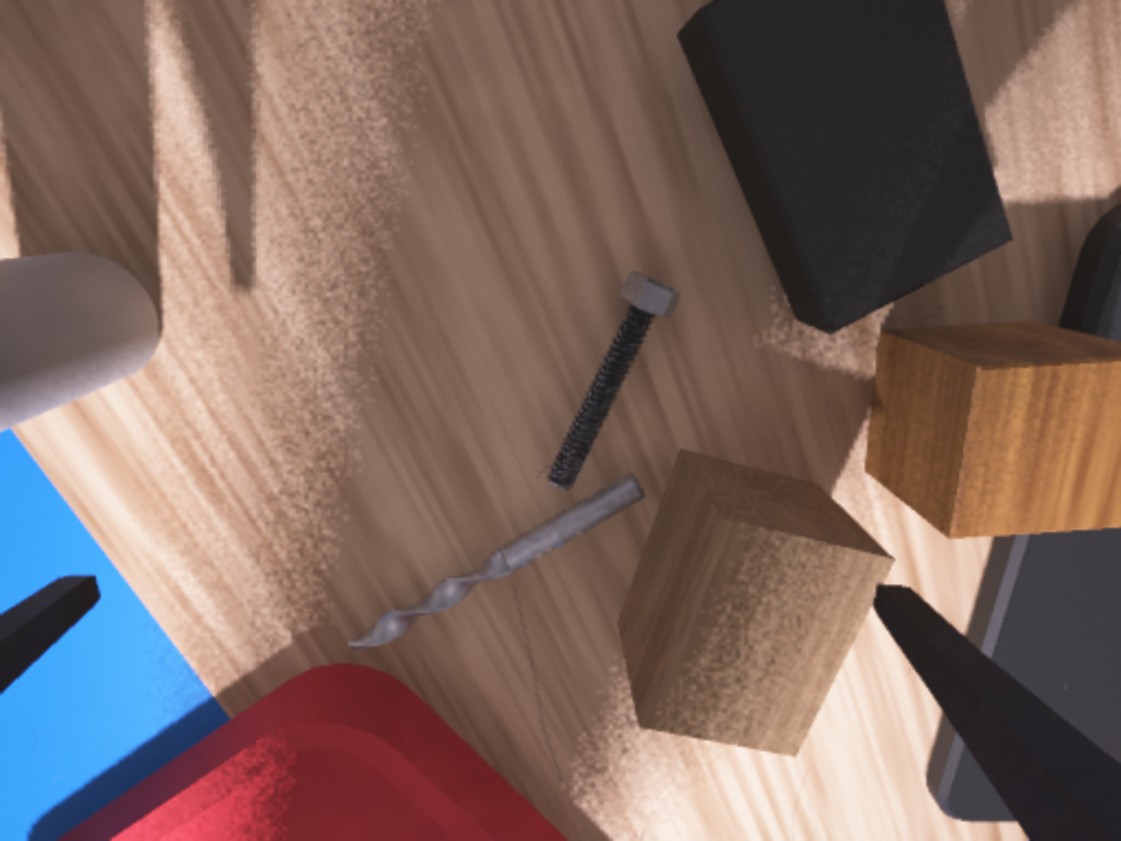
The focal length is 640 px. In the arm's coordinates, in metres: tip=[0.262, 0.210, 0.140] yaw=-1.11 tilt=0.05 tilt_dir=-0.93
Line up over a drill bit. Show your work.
Drill bit: at (509, 557)
Where the gripper would land: (501, 455)
Gap right in the image: about 0.001 m
Gap up in the image: about -0.021 m
Image right, in the arm's axes = (cos(yaw), sin(yaw)) = (cos(-1.11), sin(-1.11)) = (0.445, -0.896)
Image up, in the arm's axes = (-sin(yaw), cos(yaw)) = (0.896, 0.445)
Move = gap right * image right + gap up * image up = 0.001 * (0.445, -0.896) + (-0.021) * (0.896, 0.445) = (-0.018, -0.010) m
Target = tip + move = (0.262, 0.210) + (-0.018, -0.010) = (0.244, 0.200) m
Distance to move = sqrt((-0.018)^2 + (-0.010)^2) = 0.021 m
Already lined up (within 0.02 m)? 0.021 >= 0.02, so no
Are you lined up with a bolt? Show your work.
Bolt: at (611, 373)
Where the gripper would land: (501, 455)
Gap right in the image: about 0.021 m
Gap up in the image: about 0.020 m
Image right, in the arm's axes = (cos(yaw), sin(yaw)) = (cos(-1.11), sin(-1.11)) = (0.445, -0.896)
Image up, in the arm's axes = (-sin(yaw), cos(yaw)) = (0.896, 0.445)
Move = gap right * image right + gap up * image up = 0.021 * (0.445, -0.896) + 0.020 * (0.896, 0.445) = (0.027, -0.010) m
Target = tip + move = (0.262, 0.210) + (0.027, -0.010) = (0.289, 0.200) m
Distance to move = sqrt(0.027^2 + (-0.010)^2) = 0.029 m
Lined up (within 0.02 m)? 0.029 >= 0.02, so no
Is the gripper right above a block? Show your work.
Block: at (745, 605)
Where the gripper would land: (501, 455)
Gap right in the image: about 0.043 m
Gap up in the image: about -0.016 m
Image right, in the arm's axes = (cos(yaw), sin(yaw)) = (cos(-1.11), sin(-1.11)) = (0.445, -0.896)
Image up, in the arm's axes = (-sin(yaw), cos(yaw)) = (0.896, 0.445)
Move = gap right * image right + gap up * image up = 0.043 * (0.445, -0.896) + (-0.016) * (0.896, 0.445) = (0.005, -0.046) m
Target = tip + move = (0.262, 0.210) + (0.005, -0.046) = (0.267, 0.164) m
Distance to move = sqrt(0.005^2 + (-0.046)^2) = 0.046 m
Lined up (within 0.02 m)? 0.046 >= 0.02, so no
